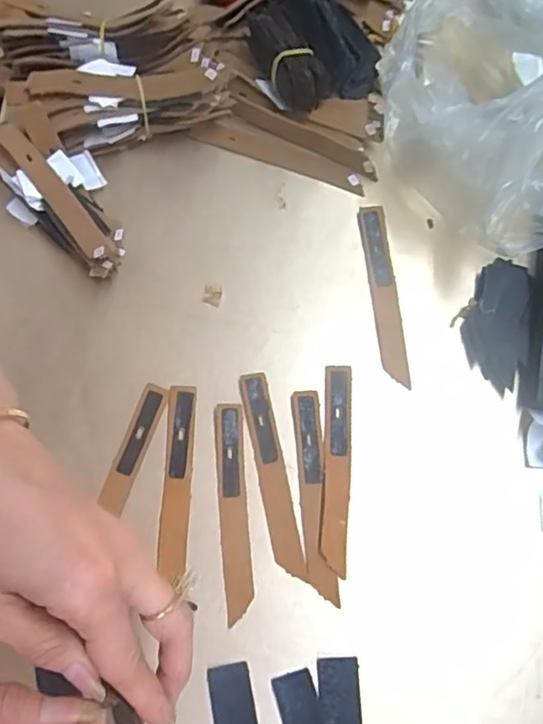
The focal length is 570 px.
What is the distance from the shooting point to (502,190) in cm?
33.3

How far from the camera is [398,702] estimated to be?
30.7 centimetres

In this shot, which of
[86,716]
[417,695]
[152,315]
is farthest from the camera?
[152,315]

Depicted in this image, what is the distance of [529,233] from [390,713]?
0.956 ft

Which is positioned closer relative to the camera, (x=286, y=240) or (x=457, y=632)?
(x=457, y=632)

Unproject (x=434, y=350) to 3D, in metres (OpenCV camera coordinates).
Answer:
(0.105, -0.007, 0.371)

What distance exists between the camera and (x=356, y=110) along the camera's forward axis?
41.6 cm

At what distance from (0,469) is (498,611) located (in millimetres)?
279

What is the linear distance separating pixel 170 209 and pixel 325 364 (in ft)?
0.50

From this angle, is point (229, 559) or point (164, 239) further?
point (164, 239)

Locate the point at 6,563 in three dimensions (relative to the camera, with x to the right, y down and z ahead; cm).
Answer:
(-9.1, 6.9, 19.0)

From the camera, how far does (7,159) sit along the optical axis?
0.37 m

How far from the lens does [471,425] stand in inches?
14.11

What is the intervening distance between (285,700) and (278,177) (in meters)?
0.33

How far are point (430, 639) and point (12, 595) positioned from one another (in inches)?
9.07

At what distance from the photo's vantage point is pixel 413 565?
332mm

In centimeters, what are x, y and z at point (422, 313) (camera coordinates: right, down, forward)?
(9.8, -3.1, 37.9)

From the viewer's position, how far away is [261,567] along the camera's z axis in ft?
1.07

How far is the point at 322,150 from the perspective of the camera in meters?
0.41

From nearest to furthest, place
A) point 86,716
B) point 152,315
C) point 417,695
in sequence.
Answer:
point 86,716, point 417,695, point 152,315

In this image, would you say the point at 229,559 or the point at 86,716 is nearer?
the point at 86,716

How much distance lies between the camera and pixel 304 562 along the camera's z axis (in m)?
0.33

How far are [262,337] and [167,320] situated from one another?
63 millimetres
